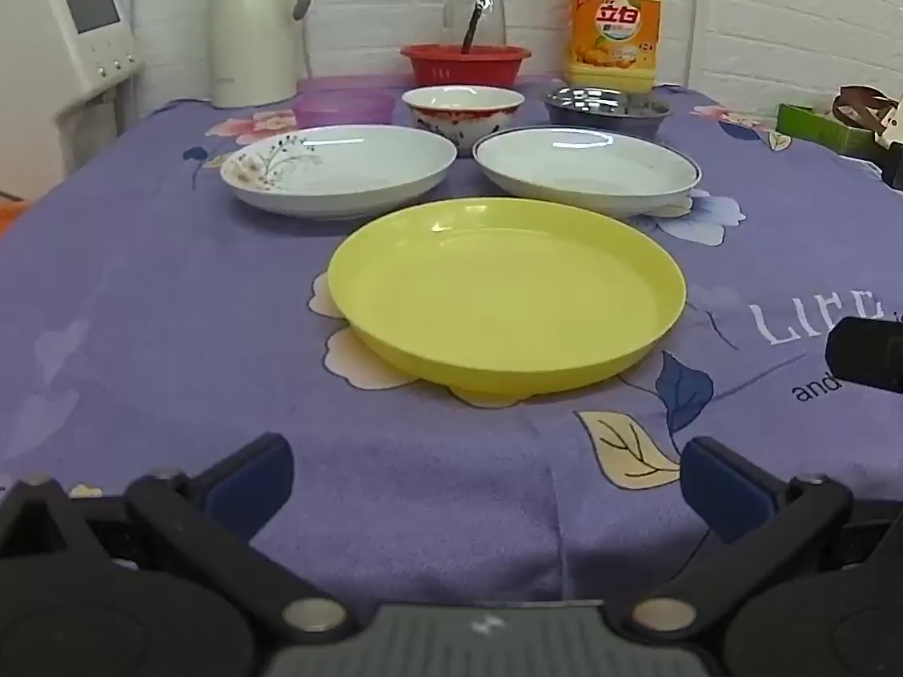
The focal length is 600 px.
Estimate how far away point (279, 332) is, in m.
0.277
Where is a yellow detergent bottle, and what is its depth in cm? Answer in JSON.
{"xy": [614, 20], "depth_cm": 81.8}
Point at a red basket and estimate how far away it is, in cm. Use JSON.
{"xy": [463, 62], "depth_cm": 73.5}
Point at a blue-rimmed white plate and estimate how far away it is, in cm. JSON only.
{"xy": [586, 168], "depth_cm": 49.0}
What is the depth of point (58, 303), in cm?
28.8
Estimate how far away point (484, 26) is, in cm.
77.5
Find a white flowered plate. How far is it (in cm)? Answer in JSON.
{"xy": [337, 168], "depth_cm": 47.5}
